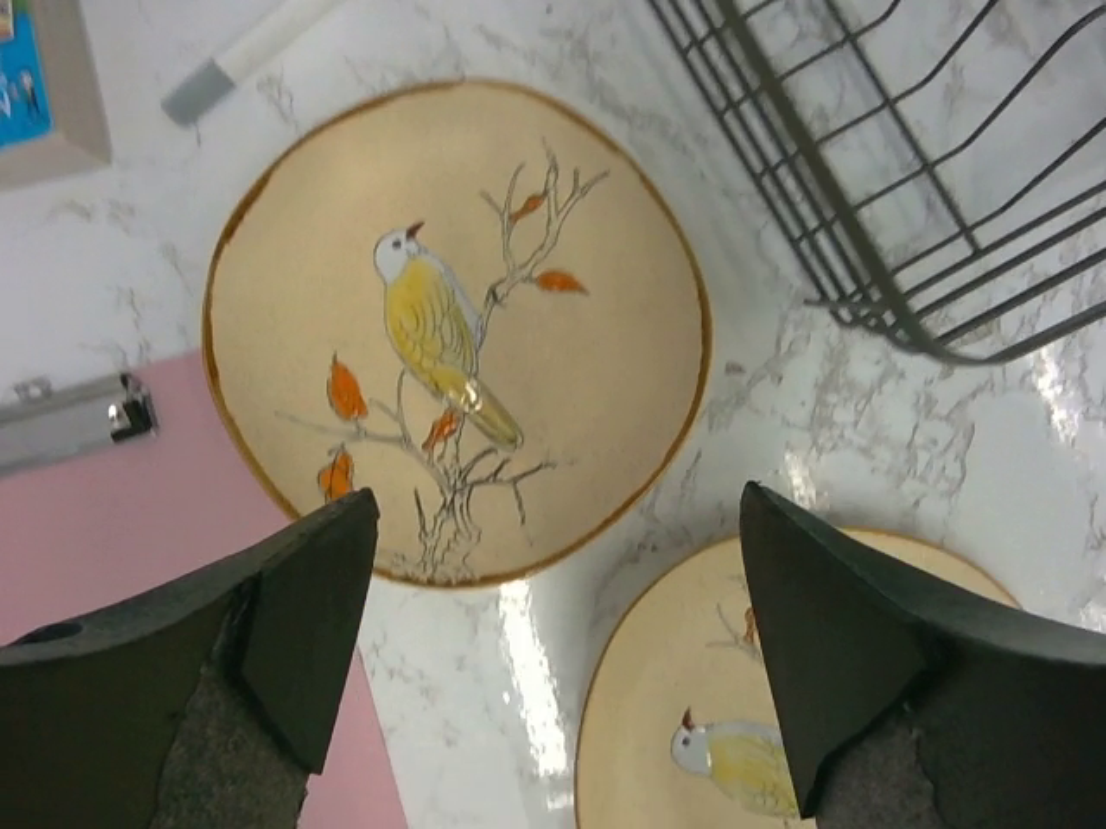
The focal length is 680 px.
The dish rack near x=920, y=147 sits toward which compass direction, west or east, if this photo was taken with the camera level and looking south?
west
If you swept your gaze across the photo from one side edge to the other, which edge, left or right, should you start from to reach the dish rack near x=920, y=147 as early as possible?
right
